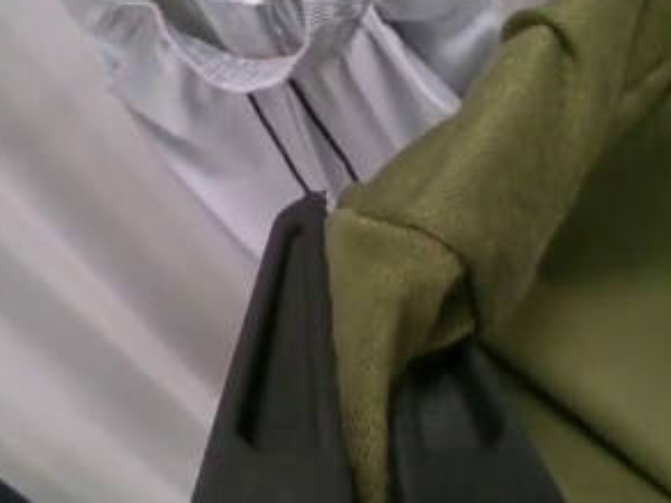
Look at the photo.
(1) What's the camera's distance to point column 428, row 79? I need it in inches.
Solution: approx. 20.6 in
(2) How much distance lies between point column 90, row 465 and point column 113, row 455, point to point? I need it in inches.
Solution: approx. 1.8 in
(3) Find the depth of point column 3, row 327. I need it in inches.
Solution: approx. 46.1 in
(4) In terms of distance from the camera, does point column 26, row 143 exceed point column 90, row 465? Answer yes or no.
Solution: no
